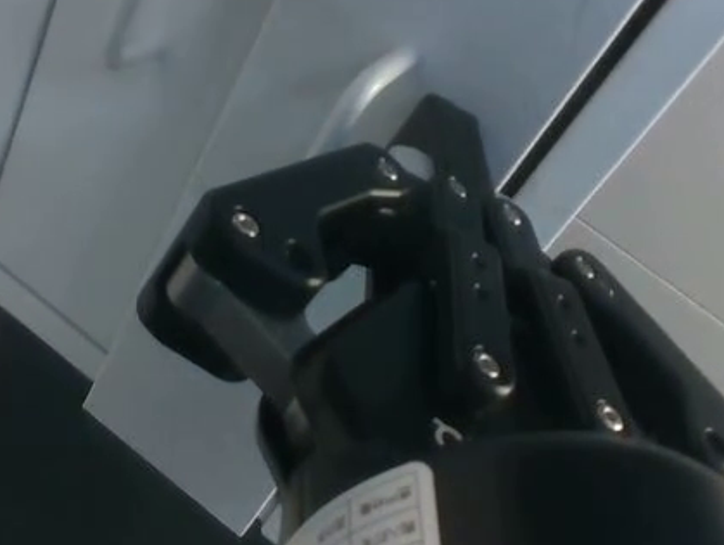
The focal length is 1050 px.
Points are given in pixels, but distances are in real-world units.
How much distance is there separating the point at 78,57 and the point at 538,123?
0.524ft

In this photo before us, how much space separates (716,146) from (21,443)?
82.8 centimetres

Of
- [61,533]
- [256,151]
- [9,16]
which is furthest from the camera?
[61,533]

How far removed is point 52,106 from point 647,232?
40.24 inches

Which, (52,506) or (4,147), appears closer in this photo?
(4,147)

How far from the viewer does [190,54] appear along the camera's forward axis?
0.32m

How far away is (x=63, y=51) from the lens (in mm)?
340

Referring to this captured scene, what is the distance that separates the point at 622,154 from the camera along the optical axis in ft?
0.89

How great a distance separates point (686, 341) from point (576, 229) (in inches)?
7.52

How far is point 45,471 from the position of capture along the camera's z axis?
1.13 metres

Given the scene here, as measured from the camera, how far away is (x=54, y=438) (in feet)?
3.76

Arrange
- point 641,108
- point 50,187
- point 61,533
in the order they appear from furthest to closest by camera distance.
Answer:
1. point 61,533
2. point 50,187
3. point 641,108

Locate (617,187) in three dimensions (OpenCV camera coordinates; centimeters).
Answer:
(29.9, -9.9, 126.6)

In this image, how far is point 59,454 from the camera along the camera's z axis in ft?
3.75

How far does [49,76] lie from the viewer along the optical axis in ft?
1.14

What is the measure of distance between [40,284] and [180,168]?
9.3cm

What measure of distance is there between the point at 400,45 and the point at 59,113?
0.14 metres

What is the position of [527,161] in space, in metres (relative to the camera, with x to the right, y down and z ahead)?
(0.044, -0.029, 0.282)

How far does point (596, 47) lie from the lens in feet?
0.82

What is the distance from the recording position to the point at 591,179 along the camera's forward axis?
10.84 inches

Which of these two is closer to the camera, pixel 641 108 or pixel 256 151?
pixel 641 108

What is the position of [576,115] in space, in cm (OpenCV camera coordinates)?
(5.3, -3.9, 26.9)

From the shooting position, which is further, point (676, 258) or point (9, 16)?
point (676, 258)
